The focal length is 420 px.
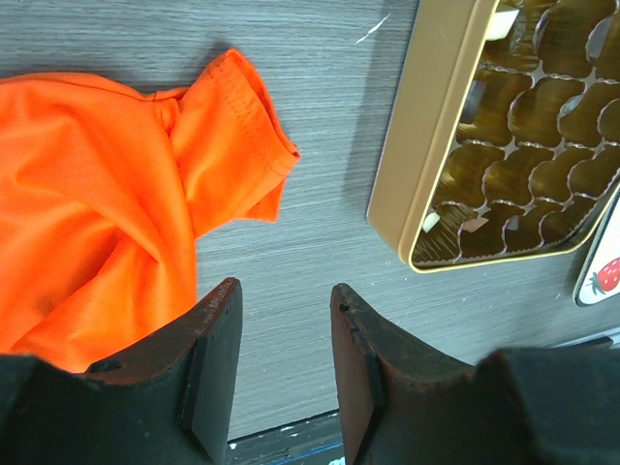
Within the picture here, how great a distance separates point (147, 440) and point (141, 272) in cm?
18.2

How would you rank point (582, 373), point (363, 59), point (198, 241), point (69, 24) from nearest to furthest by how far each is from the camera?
point (582, 373) → point (69, 24) → point (363, 59) → point (198, 241)

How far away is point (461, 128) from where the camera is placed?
0.272 meters

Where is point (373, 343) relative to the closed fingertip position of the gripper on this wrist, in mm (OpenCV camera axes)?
(22, 4, -62)

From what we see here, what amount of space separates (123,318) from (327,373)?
0.240 metres

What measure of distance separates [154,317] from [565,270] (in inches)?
17.90

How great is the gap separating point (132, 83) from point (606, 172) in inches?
13.14

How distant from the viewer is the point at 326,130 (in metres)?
0.267

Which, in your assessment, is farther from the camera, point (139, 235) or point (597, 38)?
point (597, 38)

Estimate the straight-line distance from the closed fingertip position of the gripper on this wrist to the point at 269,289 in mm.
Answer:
175

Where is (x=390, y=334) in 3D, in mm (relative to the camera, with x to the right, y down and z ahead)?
(18, 22, 92)

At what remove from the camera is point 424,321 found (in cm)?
43.0

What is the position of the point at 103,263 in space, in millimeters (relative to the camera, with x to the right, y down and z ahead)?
(-115, 17, 227)

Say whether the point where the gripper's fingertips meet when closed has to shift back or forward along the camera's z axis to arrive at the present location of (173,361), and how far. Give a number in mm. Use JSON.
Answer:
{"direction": "back", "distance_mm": 76}

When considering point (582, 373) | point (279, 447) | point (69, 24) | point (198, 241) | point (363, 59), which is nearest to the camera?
point (582, 373)

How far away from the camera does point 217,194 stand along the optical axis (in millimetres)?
237

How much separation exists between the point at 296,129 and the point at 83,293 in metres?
0.152

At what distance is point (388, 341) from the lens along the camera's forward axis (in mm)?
88

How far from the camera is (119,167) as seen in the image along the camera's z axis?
20.6 cm

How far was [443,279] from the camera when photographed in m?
0.402

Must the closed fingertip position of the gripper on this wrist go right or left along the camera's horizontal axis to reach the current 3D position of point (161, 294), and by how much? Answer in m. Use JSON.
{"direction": "left", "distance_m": 0.073}

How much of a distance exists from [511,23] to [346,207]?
0.487 ft

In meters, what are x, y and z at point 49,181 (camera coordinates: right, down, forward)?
(-0.126, -0.025, 0.196)

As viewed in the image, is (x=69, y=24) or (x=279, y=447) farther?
(x=279, y=447)

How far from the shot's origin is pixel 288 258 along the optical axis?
0.311m

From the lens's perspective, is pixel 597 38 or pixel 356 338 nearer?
pixel 356 338

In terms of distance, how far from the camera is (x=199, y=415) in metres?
0.079
